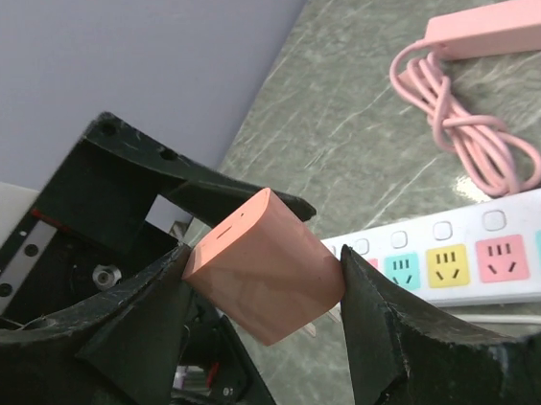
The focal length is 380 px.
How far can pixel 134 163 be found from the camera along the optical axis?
7.44 inches

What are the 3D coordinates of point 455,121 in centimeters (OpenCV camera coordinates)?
(16.0, -7.1, 32.4)

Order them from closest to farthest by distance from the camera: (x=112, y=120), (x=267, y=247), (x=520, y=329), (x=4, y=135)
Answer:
(x=267, y=247)
(x=112, y=120)
(x=520, y=329)
(x=4, y=135)

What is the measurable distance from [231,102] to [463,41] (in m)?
0.450

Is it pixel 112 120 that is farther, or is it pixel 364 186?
pixel 364 186

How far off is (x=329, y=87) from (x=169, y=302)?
0.474 meters

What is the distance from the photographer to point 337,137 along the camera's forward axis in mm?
496

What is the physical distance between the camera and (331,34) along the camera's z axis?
56.7 centimetres

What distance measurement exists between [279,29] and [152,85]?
0.256m

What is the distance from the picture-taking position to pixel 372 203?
1.387ft

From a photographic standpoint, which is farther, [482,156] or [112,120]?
[482,156]

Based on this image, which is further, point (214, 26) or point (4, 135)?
point (214, 26)

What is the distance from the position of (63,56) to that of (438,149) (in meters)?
0.541

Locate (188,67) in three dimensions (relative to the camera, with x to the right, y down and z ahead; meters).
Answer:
(-0.142, -0.234, 0.658)

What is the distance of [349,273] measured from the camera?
0.127 metres

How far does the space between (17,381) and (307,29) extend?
25.70 inches

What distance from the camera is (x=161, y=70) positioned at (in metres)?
0.639

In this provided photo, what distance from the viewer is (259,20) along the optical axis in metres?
0.676

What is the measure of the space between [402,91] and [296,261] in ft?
1.052

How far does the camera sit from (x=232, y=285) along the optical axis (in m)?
0.126

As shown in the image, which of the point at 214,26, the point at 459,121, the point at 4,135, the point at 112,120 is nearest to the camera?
the point at 112,120

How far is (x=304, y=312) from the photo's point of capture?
131 millimetres

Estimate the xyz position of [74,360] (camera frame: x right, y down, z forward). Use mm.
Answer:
(-34, 28, 65)
